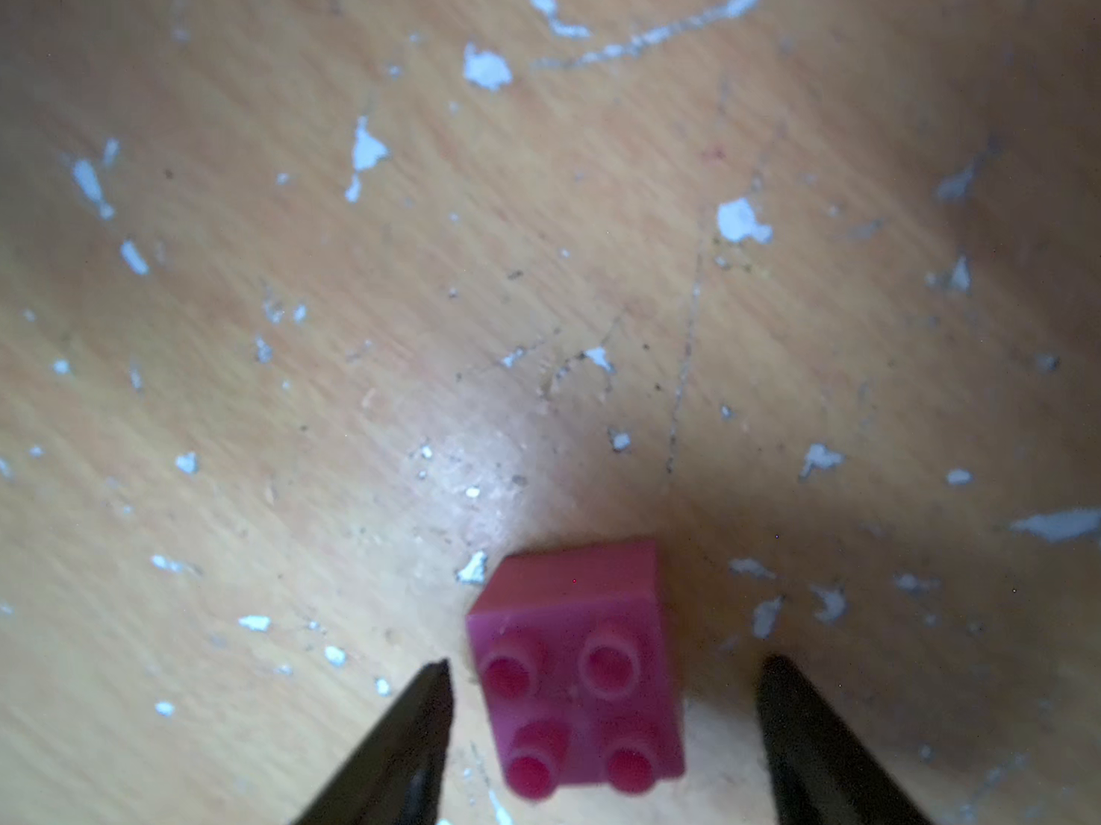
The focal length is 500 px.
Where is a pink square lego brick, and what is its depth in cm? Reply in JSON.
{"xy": [566, 615], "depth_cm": 7.8}
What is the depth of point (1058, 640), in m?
0.090
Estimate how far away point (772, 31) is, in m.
0.080
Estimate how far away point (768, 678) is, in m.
0.095
